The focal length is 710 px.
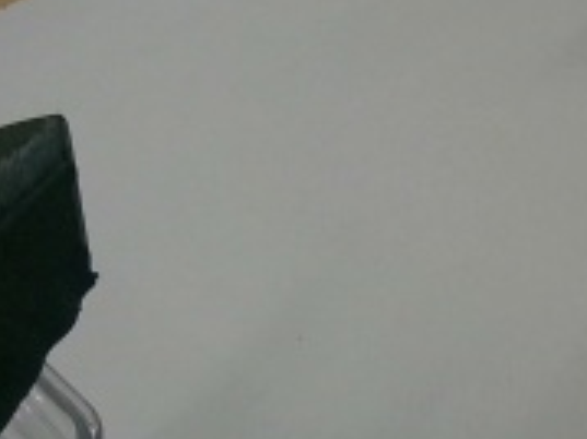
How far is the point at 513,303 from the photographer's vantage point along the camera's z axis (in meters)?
0.208

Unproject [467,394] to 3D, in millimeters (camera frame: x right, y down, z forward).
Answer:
(46, 46, 188)

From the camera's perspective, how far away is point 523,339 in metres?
0.198

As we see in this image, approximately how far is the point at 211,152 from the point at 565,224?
142 millimetres

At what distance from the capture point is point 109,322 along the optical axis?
0.757 ft

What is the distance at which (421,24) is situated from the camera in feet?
1.143

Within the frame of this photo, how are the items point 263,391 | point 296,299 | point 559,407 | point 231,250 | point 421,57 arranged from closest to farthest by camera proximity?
point 559,407 → point 263,391 → point 296,299 → point 231,250 → point 421,57

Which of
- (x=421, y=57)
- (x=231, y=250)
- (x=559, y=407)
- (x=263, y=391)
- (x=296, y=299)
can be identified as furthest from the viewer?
(x=421, y=57)

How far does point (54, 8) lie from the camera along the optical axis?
43.5 centimetres

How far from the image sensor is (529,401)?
183 mm

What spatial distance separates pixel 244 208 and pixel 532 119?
119mm

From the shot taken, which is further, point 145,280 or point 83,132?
point 83,132

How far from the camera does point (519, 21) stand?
335 mm

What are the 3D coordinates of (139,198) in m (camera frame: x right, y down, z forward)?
(-0.058, -0.009, 0.277)

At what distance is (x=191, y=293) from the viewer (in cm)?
23.4

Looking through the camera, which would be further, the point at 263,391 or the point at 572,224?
the point at 572,224

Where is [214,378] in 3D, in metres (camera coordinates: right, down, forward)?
(-0.022, 0.045, 0.207)

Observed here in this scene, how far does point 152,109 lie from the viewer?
0.327 metres

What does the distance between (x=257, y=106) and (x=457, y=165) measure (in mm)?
98

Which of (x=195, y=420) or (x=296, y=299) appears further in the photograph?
(x=296, y=299)

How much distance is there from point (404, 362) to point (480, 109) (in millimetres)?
129

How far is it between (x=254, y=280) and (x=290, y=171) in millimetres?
56

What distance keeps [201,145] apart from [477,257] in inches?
5.03
